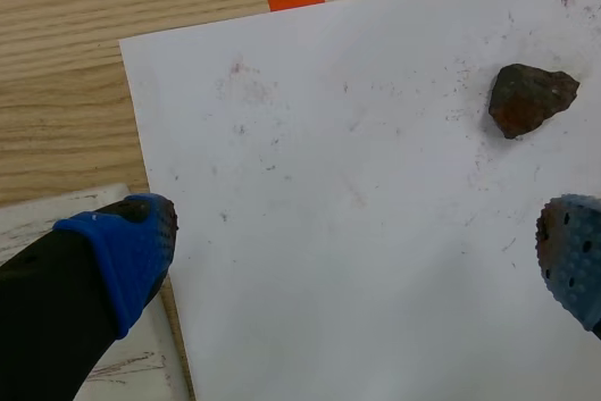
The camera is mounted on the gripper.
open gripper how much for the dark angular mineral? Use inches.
1 in

